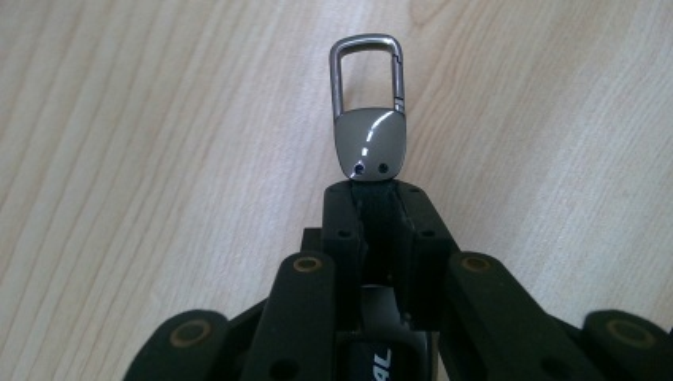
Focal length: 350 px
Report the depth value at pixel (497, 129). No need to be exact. 12 cm
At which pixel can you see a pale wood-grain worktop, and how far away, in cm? (159, 119), 13 cm
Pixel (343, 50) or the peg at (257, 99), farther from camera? not in view
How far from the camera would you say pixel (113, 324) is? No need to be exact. 13 cm
